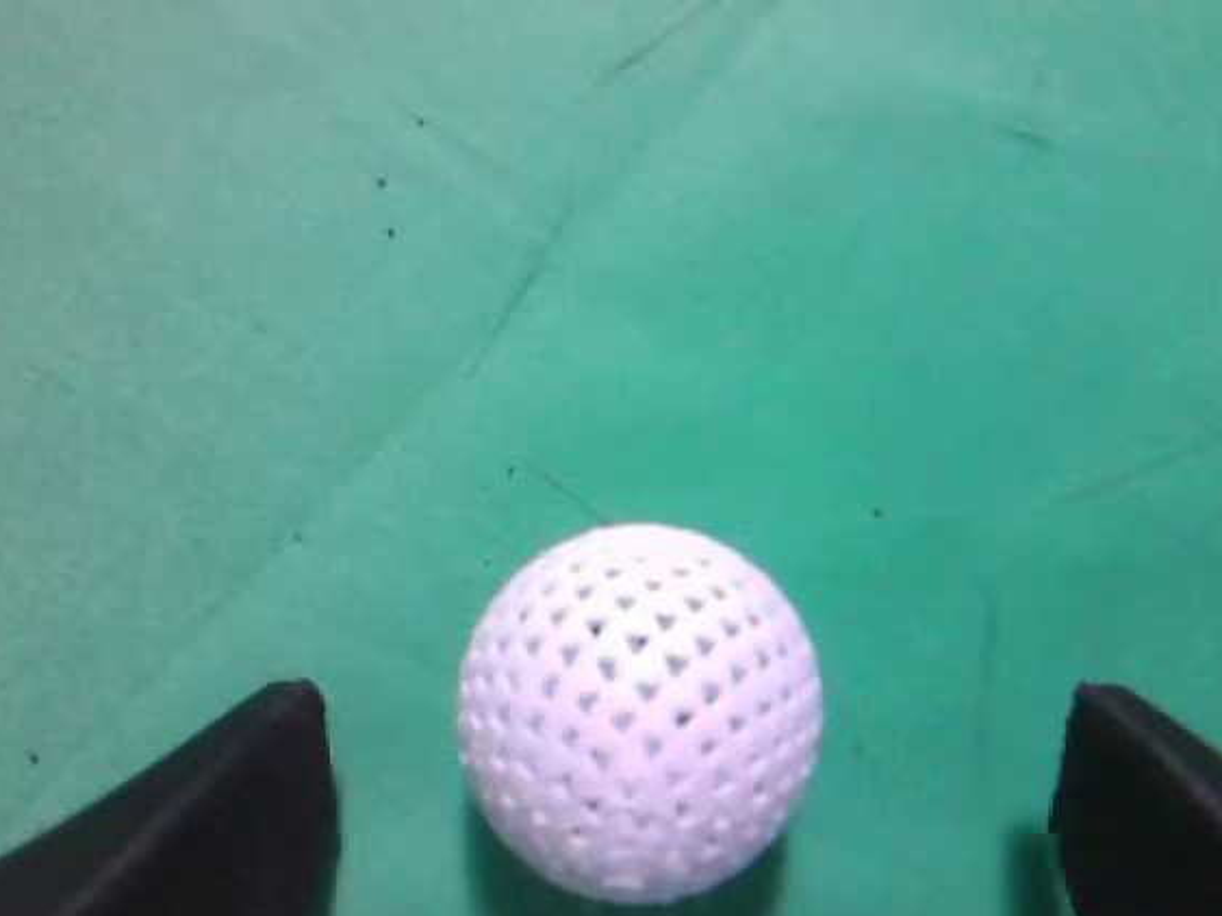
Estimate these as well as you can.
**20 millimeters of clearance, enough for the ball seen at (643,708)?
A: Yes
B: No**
B

